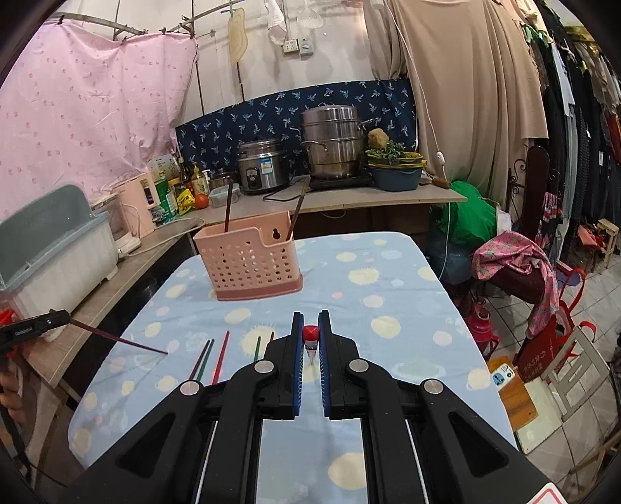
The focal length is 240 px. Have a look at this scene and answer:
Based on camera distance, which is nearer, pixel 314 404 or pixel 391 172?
pixel 314 404

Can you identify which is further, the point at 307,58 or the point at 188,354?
the point at 307,58

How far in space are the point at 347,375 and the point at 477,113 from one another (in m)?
1.467

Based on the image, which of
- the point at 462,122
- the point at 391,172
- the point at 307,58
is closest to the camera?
the point at 391,172

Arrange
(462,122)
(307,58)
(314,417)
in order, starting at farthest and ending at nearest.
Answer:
(307,58), (462,122), (314,417)

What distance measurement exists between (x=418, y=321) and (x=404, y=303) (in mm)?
50

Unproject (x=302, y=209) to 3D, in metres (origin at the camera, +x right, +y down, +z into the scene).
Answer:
(-0.032, -0.178, 0.830)

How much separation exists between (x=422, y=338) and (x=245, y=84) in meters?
1.564

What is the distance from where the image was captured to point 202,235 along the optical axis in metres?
0.454

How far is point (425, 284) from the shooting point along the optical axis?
0.420 m

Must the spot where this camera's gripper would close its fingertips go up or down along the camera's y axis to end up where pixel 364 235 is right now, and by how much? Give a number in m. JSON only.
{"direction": "up", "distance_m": 0.106}

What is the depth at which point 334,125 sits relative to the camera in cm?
86.5

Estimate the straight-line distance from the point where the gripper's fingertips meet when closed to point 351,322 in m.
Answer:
0.255

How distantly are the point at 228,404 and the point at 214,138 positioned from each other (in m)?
1.528

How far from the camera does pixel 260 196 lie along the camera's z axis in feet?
3.608

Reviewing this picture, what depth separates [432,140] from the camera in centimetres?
103.8

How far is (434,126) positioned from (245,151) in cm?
97.5

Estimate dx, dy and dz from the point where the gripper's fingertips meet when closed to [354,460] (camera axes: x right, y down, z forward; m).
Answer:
(0.043, 0.173, 0.055)

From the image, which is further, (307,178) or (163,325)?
(307,178)

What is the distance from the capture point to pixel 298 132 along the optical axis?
1217mm

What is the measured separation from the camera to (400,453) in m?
0.038

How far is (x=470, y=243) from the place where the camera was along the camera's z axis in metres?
0.913

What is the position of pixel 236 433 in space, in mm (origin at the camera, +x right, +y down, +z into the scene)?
(-18, 40, 44)

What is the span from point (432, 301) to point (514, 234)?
83.6 cm

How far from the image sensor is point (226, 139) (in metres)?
1.243

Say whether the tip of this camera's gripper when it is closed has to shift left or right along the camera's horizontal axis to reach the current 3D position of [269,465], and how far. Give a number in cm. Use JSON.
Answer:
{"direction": "left", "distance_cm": 4.8}

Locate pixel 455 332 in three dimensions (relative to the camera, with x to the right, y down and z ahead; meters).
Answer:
(0.218, 0.109, 0.307)
